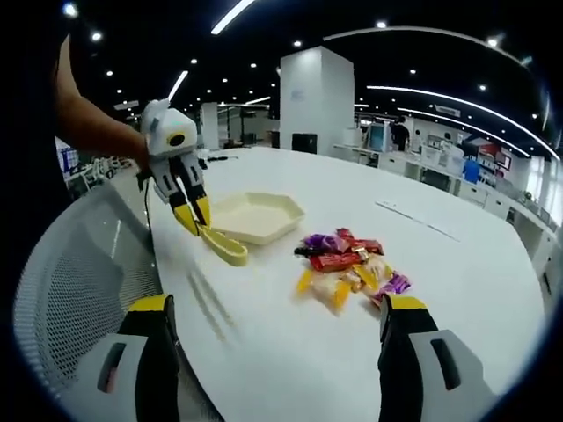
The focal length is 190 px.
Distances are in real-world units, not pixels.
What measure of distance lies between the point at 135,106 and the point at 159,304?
273.33 inches

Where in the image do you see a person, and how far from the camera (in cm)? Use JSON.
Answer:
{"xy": [401, 136], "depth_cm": 348.0}

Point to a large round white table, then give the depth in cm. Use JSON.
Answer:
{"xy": [290, 351], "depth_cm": 15.9}

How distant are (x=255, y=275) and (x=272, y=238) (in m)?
0.08

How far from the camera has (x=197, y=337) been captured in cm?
16.6

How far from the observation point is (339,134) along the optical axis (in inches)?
116.34

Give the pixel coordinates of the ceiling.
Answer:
(290, 22)

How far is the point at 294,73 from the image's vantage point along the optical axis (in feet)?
8.81

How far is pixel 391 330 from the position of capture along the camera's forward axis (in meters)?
0.06

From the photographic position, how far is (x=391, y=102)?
4526mm

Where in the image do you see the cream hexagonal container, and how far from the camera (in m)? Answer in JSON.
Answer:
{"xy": [256, 216], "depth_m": 0.428}

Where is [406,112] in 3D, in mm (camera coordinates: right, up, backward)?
(4481, 3599, -4547)

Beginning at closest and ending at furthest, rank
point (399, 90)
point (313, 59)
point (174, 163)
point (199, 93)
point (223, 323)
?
point (223, 323) → point (174, 163) → point (313, 59) → point (399, 90) → point (199, 93)

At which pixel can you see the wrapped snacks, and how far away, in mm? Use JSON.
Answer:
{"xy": [344, 265], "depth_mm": 267}

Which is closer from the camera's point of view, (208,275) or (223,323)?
(223,323)

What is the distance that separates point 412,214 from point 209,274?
543 mm

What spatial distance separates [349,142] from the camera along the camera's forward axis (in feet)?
8.28

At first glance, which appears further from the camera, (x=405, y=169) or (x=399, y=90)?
(x=399, y=90)

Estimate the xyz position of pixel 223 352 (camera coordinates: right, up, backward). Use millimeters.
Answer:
(-59, -147, -153)

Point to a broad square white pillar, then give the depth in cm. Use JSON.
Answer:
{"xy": [318, 102], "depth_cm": 256.7}

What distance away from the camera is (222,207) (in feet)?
1.45

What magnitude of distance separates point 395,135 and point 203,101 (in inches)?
231.46

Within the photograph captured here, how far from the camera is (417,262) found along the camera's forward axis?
0.27m
